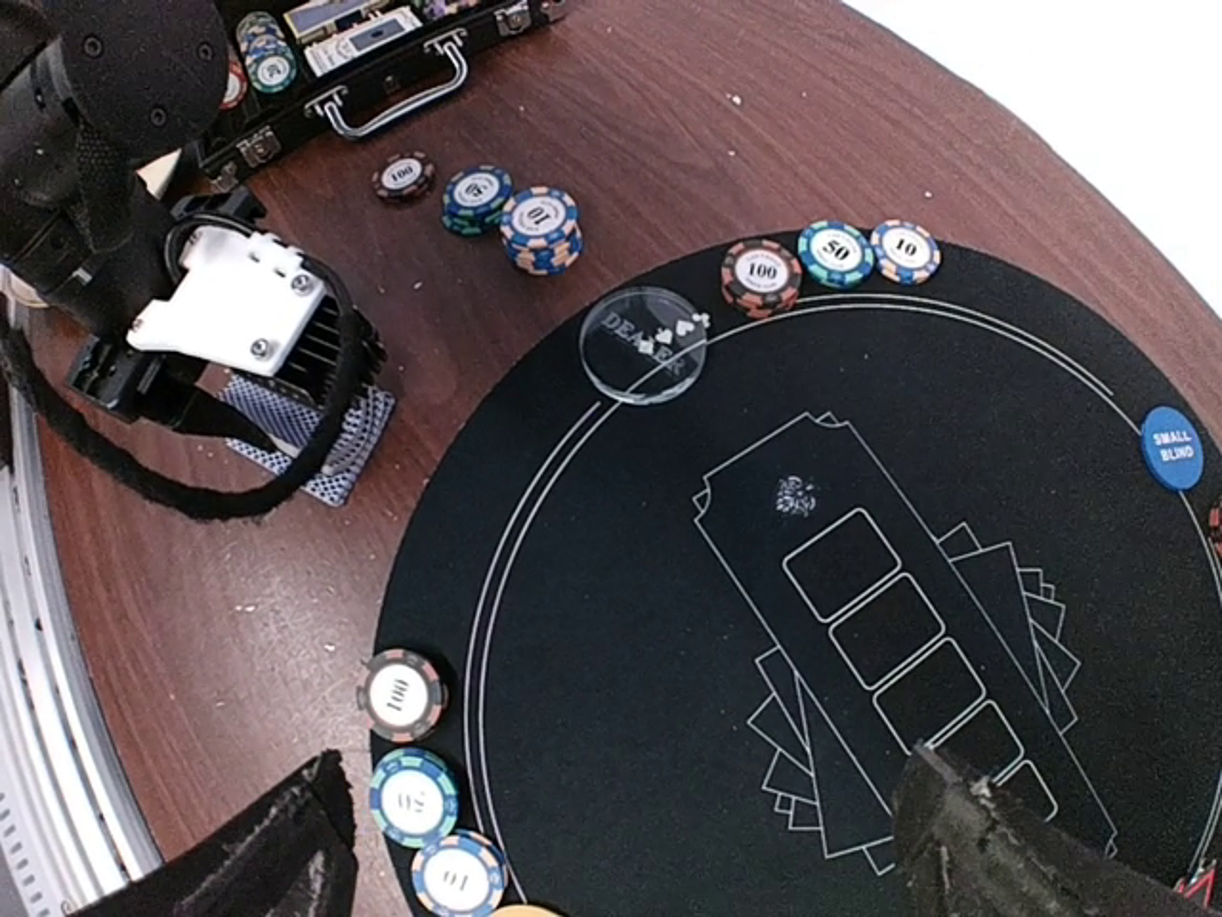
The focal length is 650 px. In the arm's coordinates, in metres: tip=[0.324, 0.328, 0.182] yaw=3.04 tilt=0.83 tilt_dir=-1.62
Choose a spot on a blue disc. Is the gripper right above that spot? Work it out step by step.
Blue disc: at (1173, 449)
Where the gripper would land: (652, 752)
Error right in the picture ≈ 0.294 m
Error up in the picture ≈ 0.118 m
Picture right, in the arm's axes = (cos(yaw), sin(yaw)) = (cos(3.04), sin(3.04)) = (-0.995, 0.101)
Picture up, in the arm's axes = (-sin(yaw), cos(yaw)) = (-0.101, -0.995)
Move = error right · picture right + error up · picture up = 0.294 · (-0.995, 0.101) + 0.118 · (-0.101, -0.995) = (-0.304, -0.088) m
New position = tip + move = (0.324, 0.328) + (-0.304, -0.088) = (0.020, 0.240) m
Distance to move = √((-0.304)² + (-0.088)²) = 0.316 m
Lined up (within 0.02 m)? 0.316 ≥ 0.02, so no
